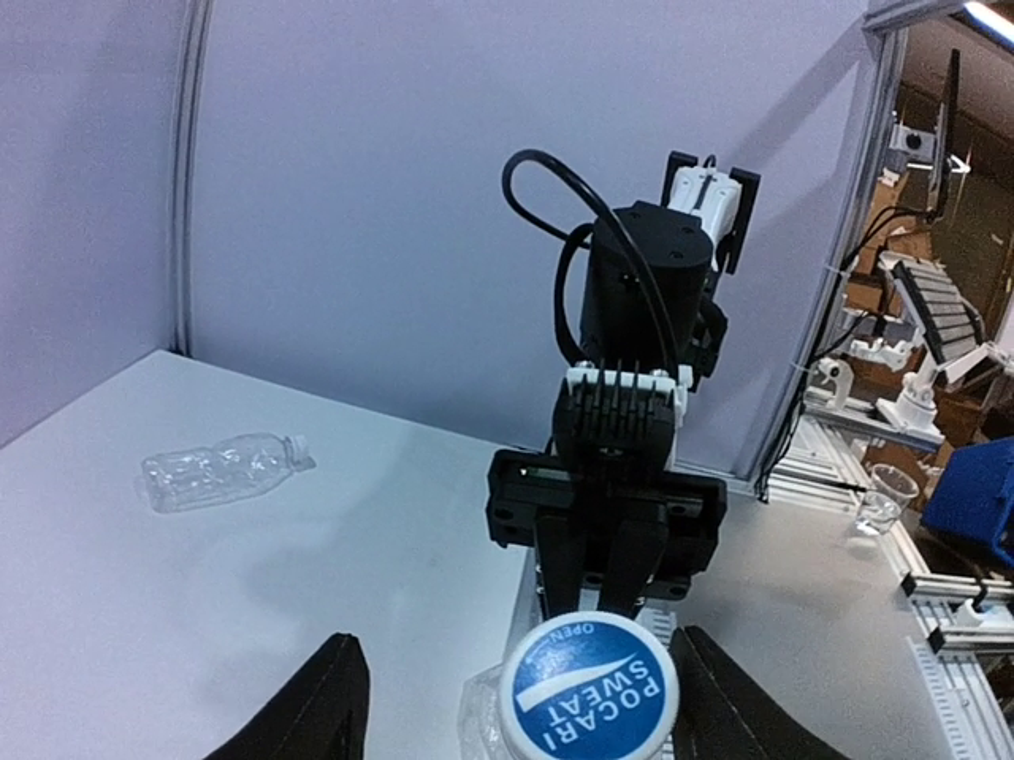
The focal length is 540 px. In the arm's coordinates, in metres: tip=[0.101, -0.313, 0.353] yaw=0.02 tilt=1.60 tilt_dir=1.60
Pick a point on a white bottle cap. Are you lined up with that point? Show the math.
White bottle cap: at (590, 689)
Spot straight below the gripper: below the picture
Gap right in the picture ≈ 0.015 m
Gap up in the picture ≈ -0.013 m, ignoring height (the point only appears above the landing spot because of the viewpoint)
Picture right, in the arm's axes = (cos(yaw), sin(yaw)) = (cos(0.02), sin(0.02)) = (1.000, 0.020)
Picture up, in the arm's axes = (-sin(yaw), cos(yaw)) = (-0.020, 1.000)
Move = gap right × picture right + gap up × picture up = 0.015 × (1.000, 0.020) + (-0.013) × (-0.020, 1.000) = (0.015, -0.013) m
New position = tip + move = (0.101, -0.313) + (0.015, -0.013) = (0.116, -0.326) m
Length of the move = √(0.015² + (-0.013)²) = 0.01985 m
Lined up (within 0.02 m)? 0.01985 < 0.02, so yes
